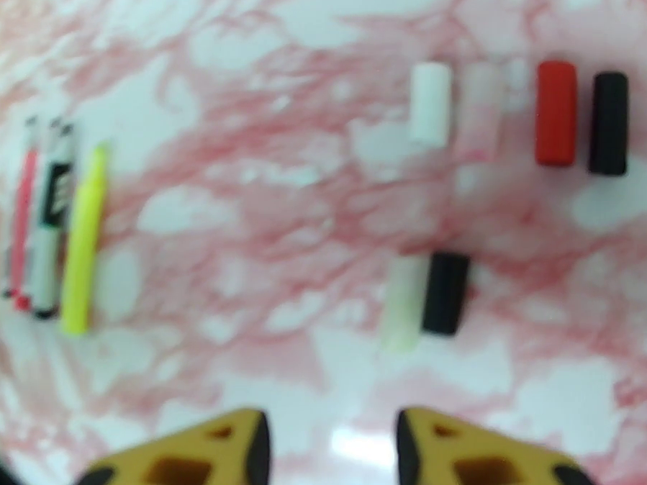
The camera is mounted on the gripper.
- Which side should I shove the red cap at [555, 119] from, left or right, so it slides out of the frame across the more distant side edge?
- right
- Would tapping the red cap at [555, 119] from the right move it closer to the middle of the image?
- yes
